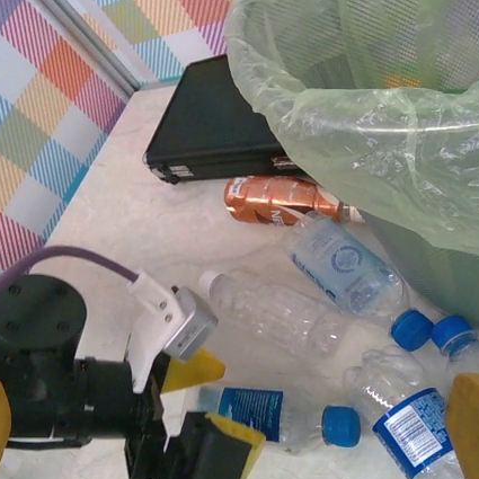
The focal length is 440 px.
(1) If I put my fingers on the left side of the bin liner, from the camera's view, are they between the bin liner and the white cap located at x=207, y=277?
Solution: yes
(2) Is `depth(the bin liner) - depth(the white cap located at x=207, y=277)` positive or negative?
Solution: negative
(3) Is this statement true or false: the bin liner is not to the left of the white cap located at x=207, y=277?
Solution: true
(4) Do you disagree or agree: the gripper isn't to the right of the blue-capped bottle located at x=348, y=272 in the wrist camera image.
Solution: agree
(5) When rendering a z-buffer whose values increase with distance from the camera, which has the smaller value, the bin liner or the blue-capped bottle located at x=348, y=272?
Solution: the bin liner
